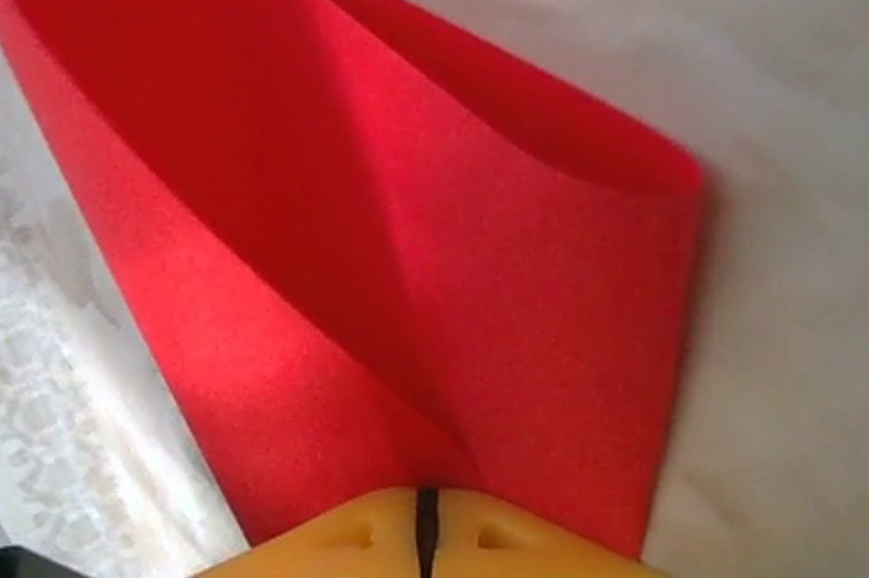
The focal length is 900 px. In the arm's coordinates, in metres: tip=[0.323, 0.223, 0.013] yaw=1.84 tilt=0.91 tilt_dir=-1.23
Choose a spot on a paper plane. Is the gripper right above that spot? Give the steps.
Paper plane: pixel (383, 236)
Where the gripper would land: (460, 520)
Error right in the picture ≈ -0.006 m
Error up in the picture ≈ 0.035 m
Picture right, in the arm's axes = (cos(yaw), sin(yaw)) = (cos(1.84), sin(1.84)) = (-0.266, 0.964)
Picture up, in the arm's axes = (-sin(yaw), cos(yaw)) = (-0.964, -0.266)
Move = error right × picture right + error up × picture up = -0.006 × (-0.266, 0.964) + 0.035 × (-0.964, -0.266) = (-0.032, -0.015) m
New position = tip + move = (0.323, 0.223) + (-0.032, -0.015) = (0.291, 0.208) m
Distance to move = √((-0.032)² + (-0.015)²) = 0.035 m
Lined up (within 0.02 m)? 0.035 ≥ 0.02, so no
